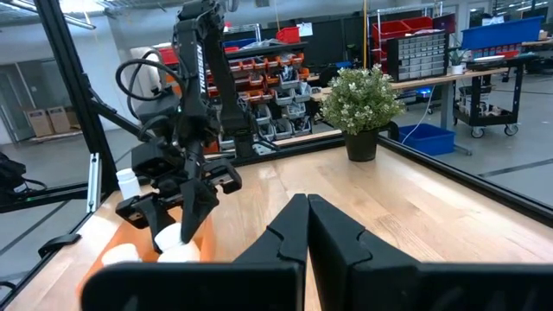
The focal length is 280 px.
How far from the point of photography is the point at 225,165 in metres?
0.39

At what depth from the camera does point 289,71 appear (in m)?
2.57

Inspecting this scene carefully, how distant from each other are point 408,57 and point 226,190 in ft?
10.06

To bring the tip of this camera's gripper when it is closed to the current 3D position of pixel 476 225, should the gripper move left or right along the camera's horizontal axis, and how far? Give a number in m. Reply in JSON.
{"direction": "right", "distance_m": 0.285}

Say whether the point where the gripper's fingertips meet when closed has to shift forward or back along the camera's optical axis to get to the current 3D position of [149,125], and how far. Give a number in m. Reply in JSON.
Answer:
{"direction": "forward", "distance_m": 0.299}

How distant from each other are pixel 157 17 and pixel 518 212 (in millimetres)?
5602

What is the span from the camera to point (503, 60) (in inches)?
118.27

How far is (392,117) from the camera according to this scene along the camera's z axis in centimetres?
62.9

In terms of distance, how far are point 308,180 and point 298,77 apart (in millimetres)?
2132

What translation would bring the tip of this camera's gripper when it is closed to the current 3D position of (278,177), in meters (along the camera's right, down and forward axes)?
(-0.013, 0.030, 0.582)

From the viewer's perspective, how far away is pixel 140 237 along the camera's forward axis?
0.45 m

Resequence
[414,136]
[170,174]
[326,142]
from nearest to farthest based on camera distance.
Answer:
[170,174] < [326,142] < [414,136]

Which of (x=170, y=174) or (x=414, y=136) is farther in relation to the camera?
(x=414, y=136)

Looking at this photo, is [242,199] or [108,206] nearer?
[242,199]

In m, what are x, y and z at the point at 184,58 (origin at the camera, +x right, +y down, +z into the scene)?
(-0.170, -0.179, 0.498)

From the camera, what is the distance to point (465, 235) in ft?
1.30

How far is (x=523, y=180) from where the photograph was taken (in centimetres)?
241.4

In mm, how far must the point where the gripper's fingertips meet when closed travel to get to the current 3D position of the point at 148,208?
356

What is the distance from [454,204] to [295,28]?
2.43m

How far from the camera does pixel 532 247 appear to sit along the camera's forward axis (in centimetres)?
35.6

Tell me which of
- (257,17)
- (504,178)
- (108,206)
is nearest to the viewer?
(108,206)

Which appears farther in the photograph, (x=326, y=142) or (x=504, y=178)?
(x=504, y=178)

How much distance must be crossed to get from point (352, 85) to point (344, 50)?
4520 mm

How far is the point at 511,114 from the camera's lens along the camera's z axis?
11.181 feet

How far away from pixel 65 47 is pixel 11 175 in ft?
1.87

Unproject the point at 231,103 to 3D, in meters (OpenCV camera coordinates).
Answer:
(-0.122, -0.138, 0.702)

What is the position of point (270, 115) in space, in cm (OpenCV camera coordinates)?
(-9.3, -42.1, 277.0)
